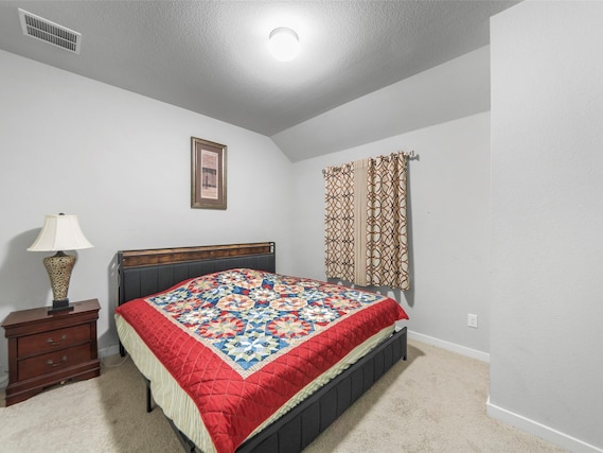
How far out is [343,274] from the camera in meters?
3.40

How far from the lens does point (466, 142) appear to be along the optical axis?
8.08 ft

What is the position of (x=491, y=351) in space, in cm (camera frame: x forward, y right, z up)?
(166, 130, -86)

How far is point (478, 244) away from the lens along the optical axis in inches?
95.0

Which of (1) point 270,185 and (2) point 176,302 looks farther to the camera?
(1) point 270,185

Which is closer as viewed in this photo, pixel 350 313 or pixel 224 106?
pixel 350 313

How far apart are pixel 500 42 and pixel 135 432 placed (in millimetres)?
3436

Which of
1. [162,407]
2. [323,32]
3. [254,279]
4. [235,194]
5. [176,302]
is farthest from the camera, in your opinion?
[235,194]

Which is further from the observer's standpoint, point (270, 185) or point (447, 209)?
point (270, 185)

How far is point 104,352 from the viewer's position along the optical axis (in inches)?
97.7

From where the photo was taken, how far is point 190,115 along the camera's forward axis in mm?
3074

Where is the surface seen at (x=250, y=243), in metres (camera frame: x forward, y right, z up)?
(3.58, -0.73, -0.25)

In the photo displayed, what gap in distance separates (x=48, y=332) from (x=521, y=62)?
3.85 metres

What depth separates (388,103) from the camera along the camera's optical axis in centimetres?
266

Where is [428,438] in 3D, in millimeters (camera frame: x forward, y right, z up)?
(1495, 783, -1302)

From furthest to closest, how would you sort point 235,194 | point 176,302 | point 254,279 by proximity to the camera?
point 235,194 → point 254,279 → point 176,302

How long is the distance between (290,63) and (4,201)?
103 inches

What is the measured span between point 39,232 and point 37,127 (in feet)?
3.01

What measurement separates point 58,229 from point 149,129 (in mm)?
1378

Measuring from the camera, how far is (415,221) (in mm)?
2836

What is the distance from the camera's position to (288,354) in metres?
1.39

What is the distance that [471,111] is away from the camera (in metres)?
2.40

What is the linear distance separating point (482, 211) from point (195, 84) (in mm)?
3102
